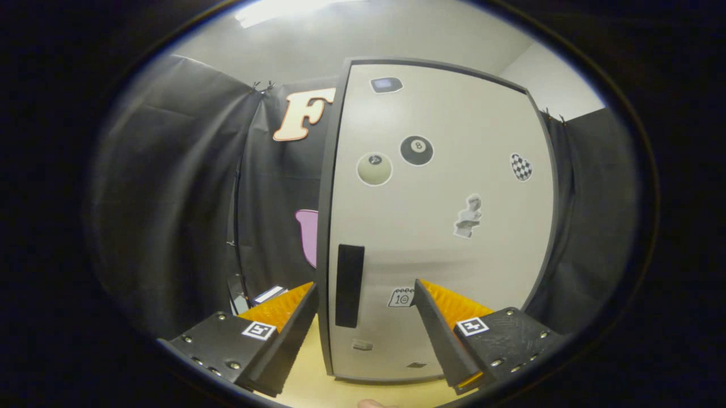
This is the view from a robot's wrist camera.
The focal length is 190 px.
Please compute the straight-line distance between point <217, 241> and the cabinet door at <437, 221>. Measure in metres. Just the number. Answer: 0.849
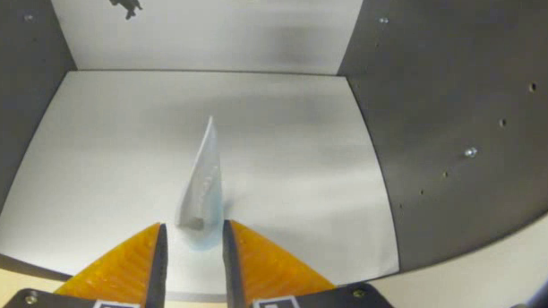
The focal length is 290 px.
Please compute the straight-line distance between the white cabinet floor at <118, 156> and point <308, 235>. Measure in metres. Just the number. Answer: 0.177
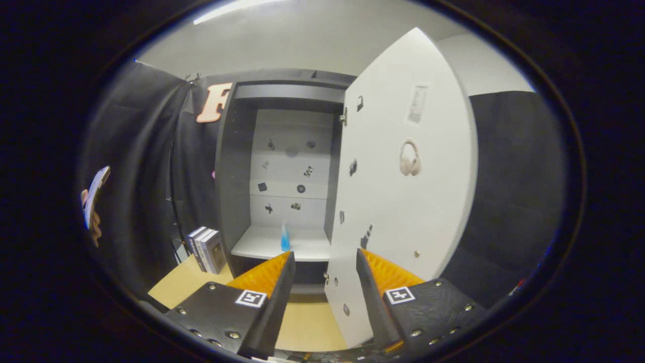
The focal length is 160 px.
Please compute the straight-line distance between point <211, 267> and point <270, 150>. Measure in metres. Just the number. Answer: 0.719
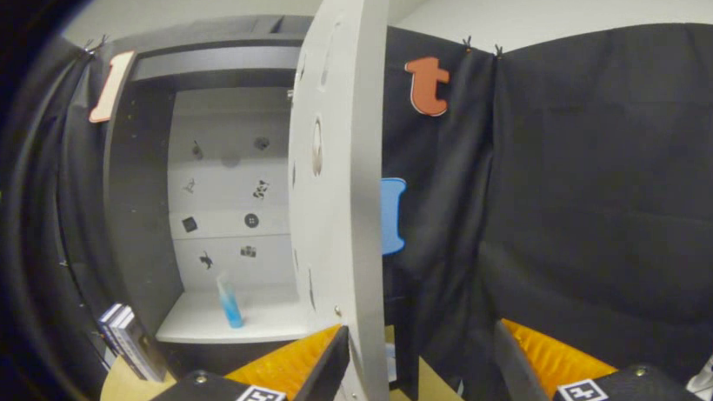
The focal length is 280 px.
Please compute the straight-line distance between the black cloth wall at <643, 180> and the slim blue bottle at <229, 302>. Measure in metres. Just the number. Answer: 0.963
